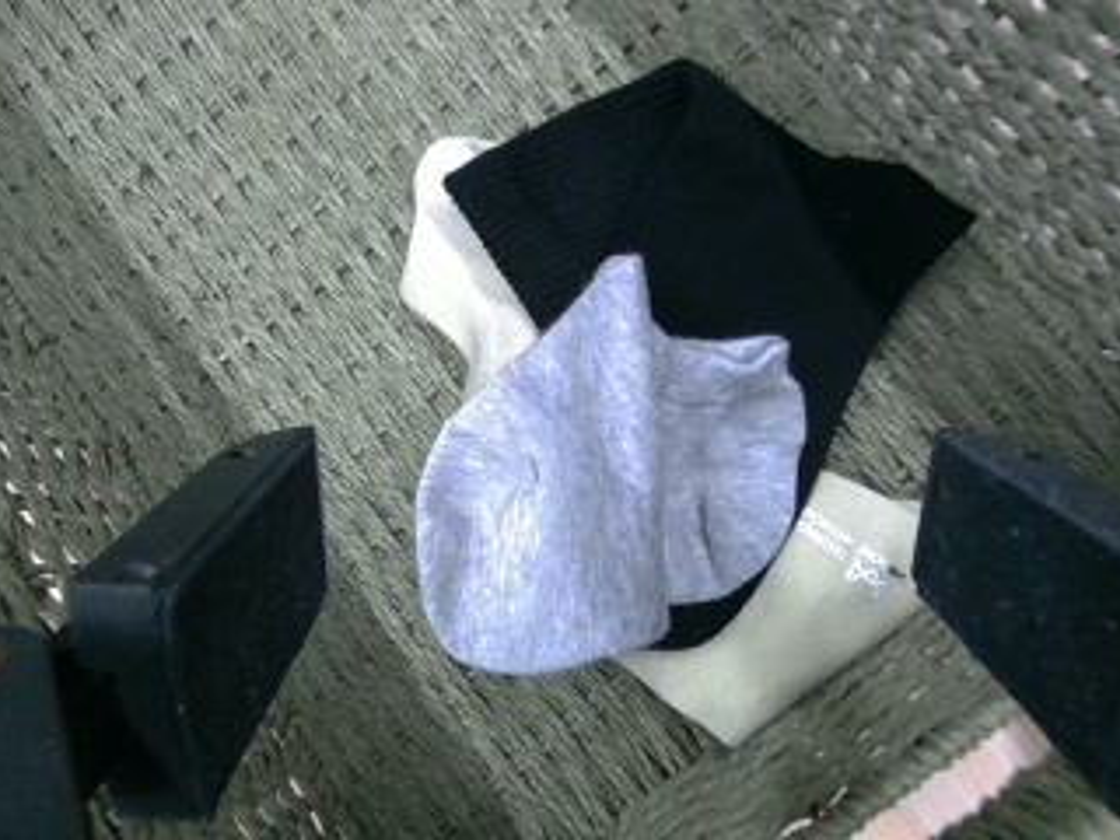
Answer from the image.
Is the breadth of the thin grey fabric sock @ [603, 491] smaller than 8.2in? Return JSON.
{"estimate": true}
